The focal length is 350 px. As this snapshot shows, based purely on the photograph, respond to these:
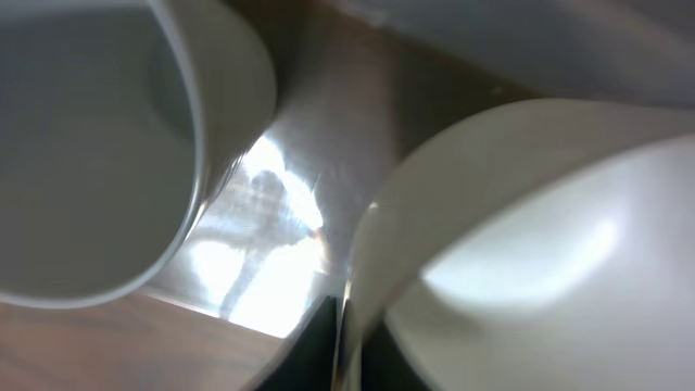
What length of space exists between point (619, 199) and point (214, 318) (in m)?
0.198

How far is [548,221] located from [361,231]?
80 mm

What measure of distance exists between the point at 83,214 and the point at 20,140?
2.7cm

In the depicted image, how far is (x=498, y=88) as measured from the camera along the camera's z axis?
5.41 inches

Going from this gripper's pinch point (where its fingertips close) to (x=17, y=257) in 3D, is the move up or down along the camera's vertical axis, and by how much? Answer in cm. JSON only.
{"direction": "up", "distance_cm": 2.1}

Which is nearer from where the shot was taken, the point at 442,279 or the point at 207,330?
the point at 442,279

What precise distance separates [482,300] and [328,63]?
0.121 m

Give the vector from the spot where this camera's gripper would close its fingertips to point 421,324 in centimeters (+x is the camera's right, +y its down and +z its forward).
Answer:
(3.3, 1.9, 5.2)

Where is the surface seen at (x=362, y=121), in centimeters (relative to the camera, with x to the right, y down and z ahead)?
(0.7, -3.0, 14.4)

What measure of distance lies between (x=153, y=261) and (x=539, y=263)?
5.81 inches

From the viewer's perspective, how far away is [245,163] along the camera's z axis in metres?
0.153

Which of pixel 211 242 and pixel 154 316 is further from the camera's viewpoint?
pixel 154 316

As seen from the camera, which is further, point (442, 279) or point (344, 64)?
point (442, 279)

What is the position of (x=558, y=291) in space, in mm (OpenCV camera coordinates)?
(93, 42, 151)

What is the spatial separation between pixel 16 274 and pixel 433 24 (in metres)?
0.140

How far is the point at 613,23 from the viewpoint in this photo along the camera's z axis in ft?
0.418

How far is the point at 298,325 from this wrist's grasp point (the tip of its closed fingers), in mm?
102

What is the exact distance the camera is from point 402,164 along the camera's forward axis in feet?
0.496

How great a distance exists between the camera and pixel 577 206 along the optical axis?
0.144 metres

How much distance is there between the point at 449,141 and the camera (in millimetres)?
144

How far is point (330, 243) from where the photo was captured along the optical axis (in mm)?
168

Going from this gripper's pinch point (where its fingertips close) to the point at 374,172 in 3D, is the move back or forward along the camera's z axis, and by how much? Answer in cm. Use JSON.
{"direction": "forward", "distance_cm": 5.8}

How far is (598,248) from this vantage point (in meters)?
0.147

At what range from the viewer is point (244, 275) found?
176mm

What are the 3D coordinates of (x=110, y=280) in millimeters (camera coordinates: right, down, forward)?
(-48, 18, 72)
